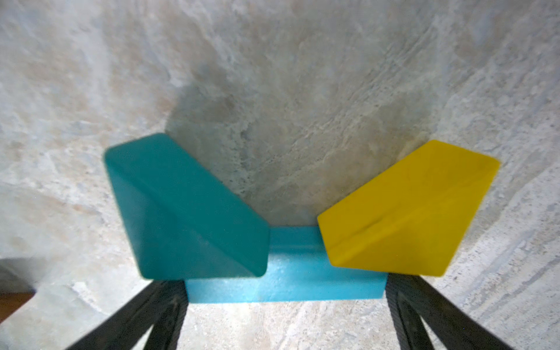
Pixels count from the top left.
claw alignment to the light-blue wooden cuboid at (303, 257) - right: 0.3 inches, up: 0.8 inches
depth to the light-blue wooden cuboid at (303, 257) - 3.2 inches
